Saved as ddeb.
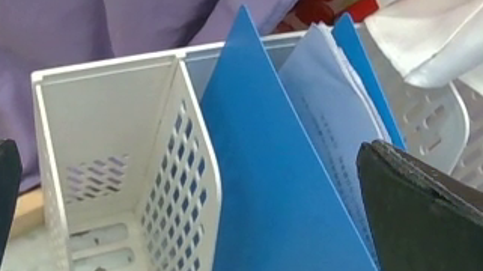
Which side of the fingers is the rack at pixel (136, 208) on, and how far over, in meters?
left 0.049
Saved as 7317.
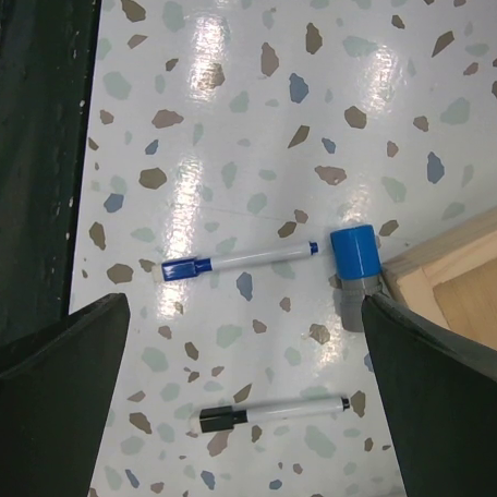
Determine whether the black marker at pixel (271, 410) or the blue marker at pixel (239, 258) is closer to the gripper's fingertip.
blue marker
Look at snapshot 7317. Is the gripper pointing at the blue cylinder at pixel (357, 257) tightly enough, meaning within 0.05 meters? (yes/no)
no
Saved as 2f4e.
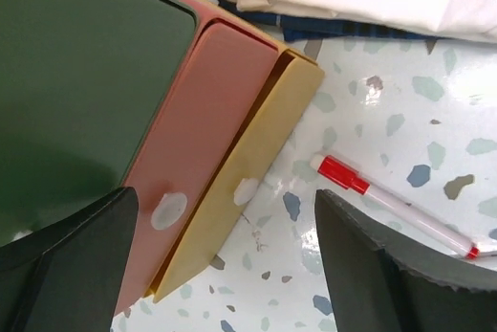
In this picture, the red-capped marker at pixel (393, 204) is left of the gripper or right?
right
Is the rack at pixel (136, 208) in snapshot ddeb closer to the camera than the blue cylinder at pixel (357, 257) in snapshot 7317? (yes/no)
no
